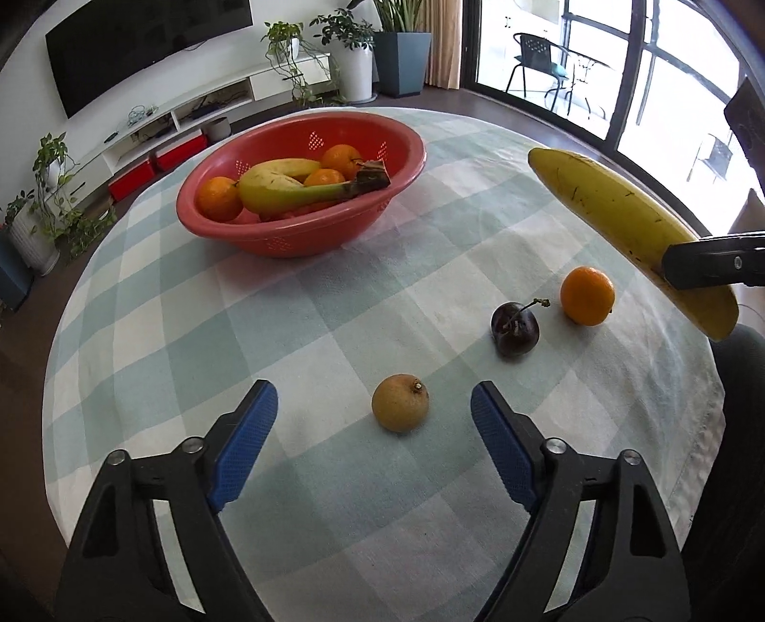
Looking at the picture, what's the actual width of the small round tan-brown fruit? Give it in m. Answer: ~0.028m
Distance between the small round tan-brown fruit at pixel [401, 402] and the basket at pixel [224, 225] please
Give it in m. Answer: ~0.139m
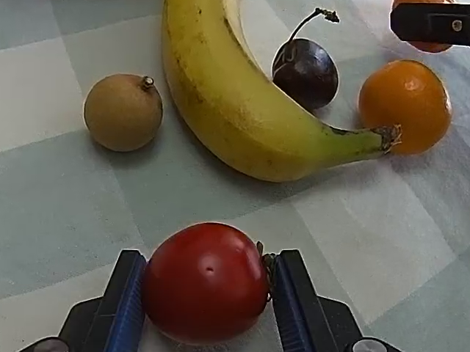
Looking at the picture, what's the actual width of the small tan round fruit? Give it in m. Answer: ~0.028m
Distance between the dark plum at pixel [305, 75] and the long yellow banana at pixel [222, 67] please
Give it in m. Answer: ~0.042m
